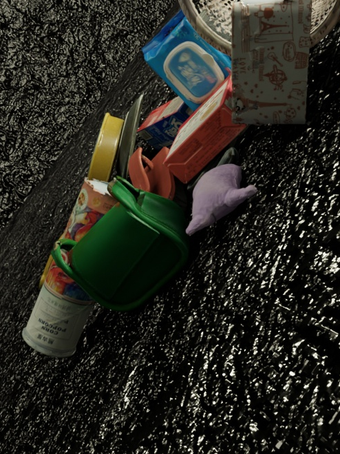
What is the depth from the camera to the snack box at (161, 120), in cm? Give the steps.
Opposite edges: (183, 101), (147, 143)
True size across the line of sight ~ 9.2 cm
Apparent size = sqrt((183 - 147)**2 + (143 - 101)**2) = 55 px
Focal length ~ 630 px
Depth = focal length * true size / apparent size = 630 * 9.2 / 55 = 105.4 cm
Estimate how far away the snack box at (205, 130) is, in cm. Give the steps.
Opposite edges: (232, 92), (165, 162)
True size across the line of sight ~ 12.7 cm
Apparent size = sqrt((232 - 165)**2 + (162 - 92)**2) = 97 px
Depth = focal length * true size / apparent size = 630 * 12.7 / 97 = 82.5 cm
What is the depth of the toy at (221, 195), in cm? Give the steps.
Opposite edges: (186, 233), (252, 185)
True size across the line of sight ~ 8.7 cm
Apparent size = sqrt((252 - 186)**2 + (233 - 185)**2) = 82 px
Depth = focal length * true size / apparent size = 630 * 8.7 / 82 = 66.8 cm
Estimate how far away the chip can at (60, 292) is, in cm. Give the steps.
Opposite edges: (107, 182), (45, 355)
True size across the line of sight ~ 22.4 cm
Apparent size = sqrt((107 - 45)**2 + (355 - 182)**2) = 184 px
Depth = focal length * true size / apparent size = 630 * 22.4 / 184 = 76.7 cm
